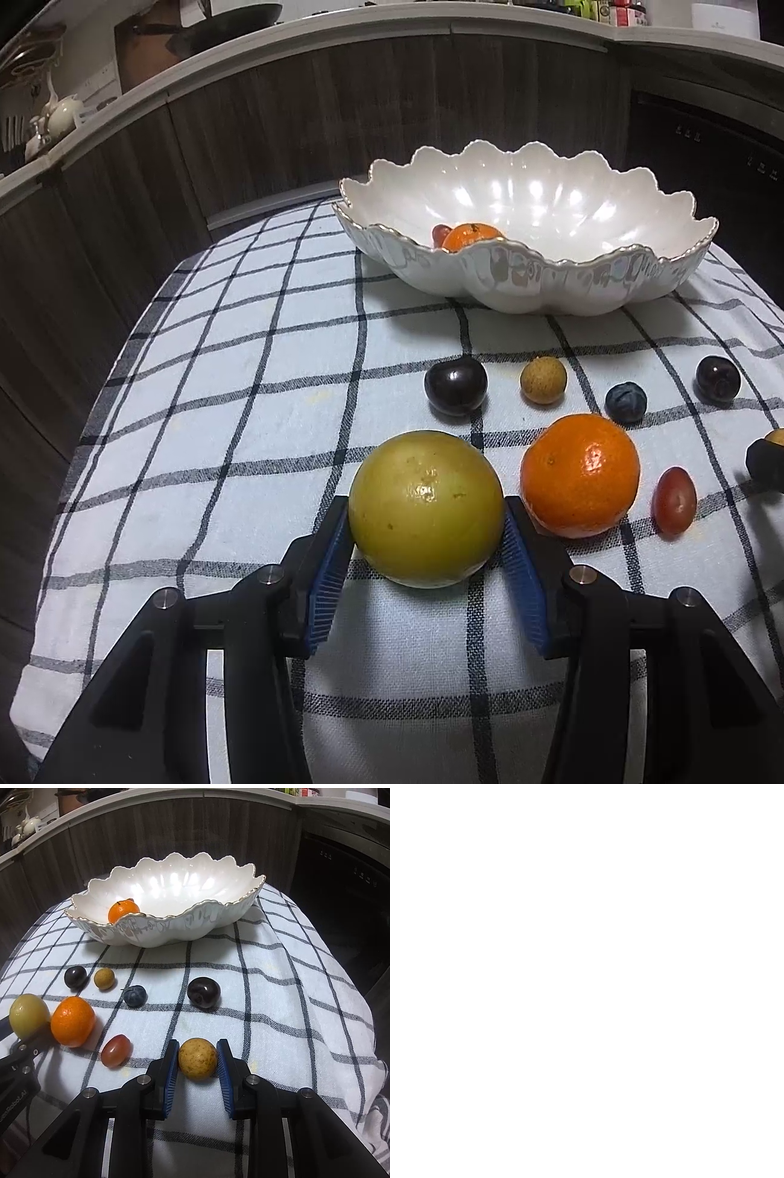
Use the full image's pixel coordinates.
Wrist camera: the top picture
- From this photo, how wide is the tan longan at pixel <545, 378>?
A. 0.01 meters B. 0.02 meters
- B.
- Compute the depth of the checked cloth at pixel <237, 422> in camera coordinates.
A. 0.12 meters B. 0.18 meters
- B.
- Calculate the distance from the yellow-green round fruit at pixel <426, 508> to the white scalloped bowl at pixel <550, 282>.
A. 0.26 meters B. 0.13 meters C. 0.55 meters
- B.
